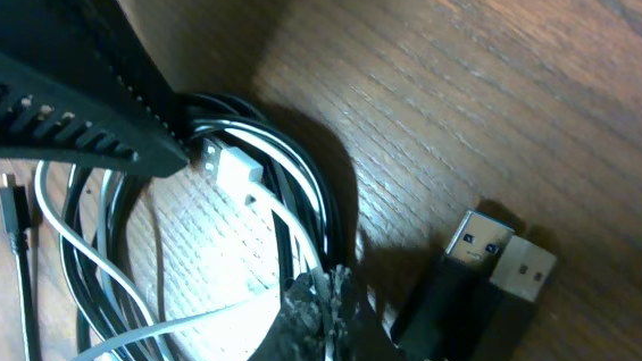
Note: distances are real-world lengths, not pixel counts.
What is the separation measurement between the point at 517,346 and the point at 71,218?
0.531ft

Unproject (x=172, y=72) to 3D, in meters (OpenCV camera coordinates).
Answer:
(-0.055, -0.040, 0.135)

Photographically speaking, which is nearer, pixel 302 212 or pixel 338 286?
pixel 338 286

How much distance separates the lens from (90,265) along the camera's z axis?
147 millimetres

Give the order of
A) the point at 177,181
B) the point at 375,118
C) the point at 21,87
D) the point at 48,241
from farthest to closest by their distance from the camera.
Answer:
the point at 48,241 > the point at 177,181 > the point at 375,118 > the point at 21,87

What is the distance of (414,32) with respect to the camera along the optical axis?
0.330ft

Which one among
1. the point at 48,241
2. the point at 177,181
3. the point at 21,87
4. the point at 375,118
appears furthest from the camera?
the point at 48,241

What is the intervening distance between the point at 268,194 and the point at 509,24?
0.077 meters

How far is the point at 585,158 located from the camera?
8.5 cm

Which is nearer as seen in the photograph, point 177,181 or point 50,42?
point 50,42

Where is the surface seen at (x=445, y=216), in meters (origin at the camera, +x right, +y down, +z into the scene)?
(0.033, 0.009, 0.098)

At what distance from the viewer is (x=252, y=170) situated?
0.105m

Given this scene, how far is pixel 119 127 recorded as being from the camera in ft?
0.310

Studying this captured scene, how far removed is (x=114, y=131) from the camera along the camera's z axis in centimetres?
9.5

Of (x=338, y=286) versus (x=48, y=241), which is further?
(x=48, y=241)

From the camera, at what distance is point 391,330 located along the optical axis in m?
0.099

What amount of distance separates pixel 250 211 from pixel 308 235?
1.08 inches

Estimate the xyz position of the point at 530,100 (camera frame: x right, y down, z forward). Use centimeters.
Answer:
(5.1, -2.0, 9.0)

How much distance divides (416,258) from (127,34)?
9.9 centimetres

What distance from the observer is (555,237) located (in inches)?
3.46

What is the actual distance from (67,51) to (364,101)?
0.241 feet

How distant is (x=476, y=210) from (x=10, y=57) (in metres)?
0.106

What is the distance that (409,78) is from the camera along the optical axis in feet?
0.332
